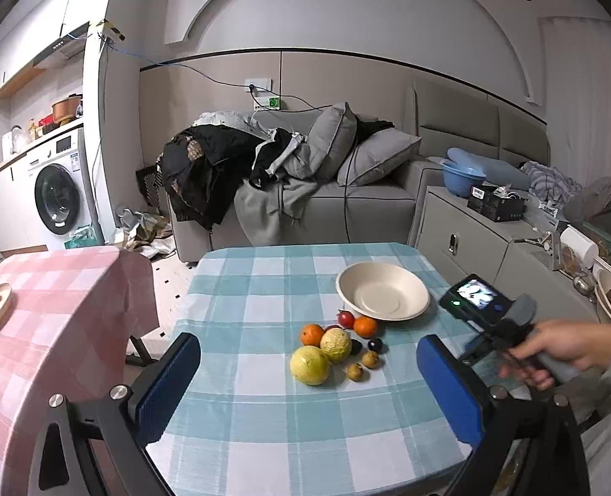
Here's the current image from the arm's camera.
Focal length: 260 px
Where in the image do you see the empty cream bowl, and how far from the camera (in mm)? (384, 296), 518 mm
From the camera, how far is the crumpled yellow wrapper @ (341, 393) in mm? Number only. crumpled yellow wrapper not found
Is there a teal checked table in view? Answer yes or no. yes
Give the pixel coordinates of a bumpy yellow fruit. (336, 345)
